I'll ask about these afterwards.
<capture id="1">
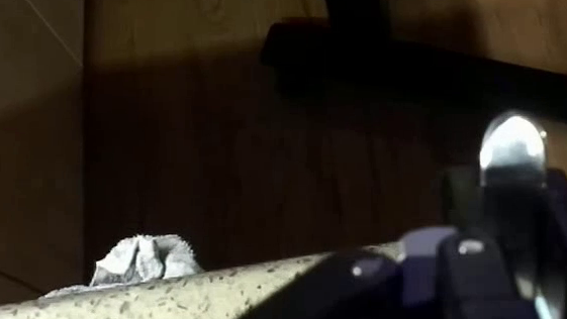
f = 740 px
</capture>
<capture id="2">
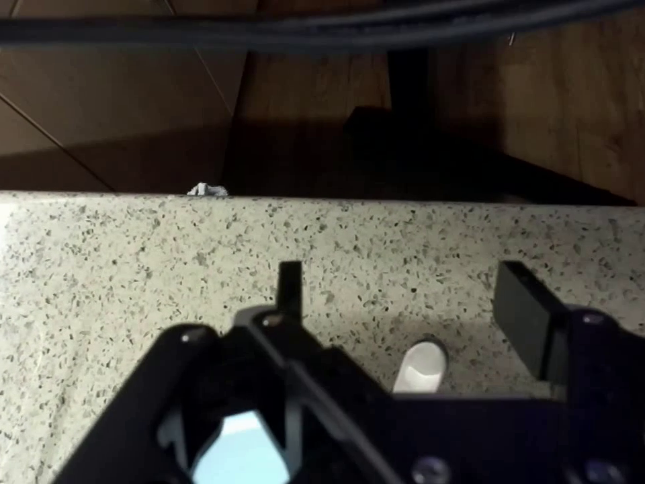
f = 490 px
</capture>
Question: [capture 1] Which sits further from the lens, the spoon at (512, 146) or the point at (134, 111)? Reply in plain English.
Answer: From the camera's viewpoint, the farther of the point at (134, 111) and the spoon at (512, 146) is the point at (134, 111).

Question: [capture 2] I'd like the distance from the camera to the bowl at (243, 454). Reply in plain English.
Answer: The estimated depth of the bowl at (243, 454) from the camera is 0.23 meters.

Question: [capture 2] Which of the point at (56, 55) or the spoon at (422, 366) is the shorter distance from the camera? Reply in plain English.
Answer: Of the point at (56, 55) and the spoon at (422, 366), the lower depth value goes to the spoon at (422, 366).

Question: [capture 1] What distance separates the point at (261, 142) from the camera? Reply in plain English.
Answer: Looking through the camera, the point at (261, 142) is about 1.26 meters away.

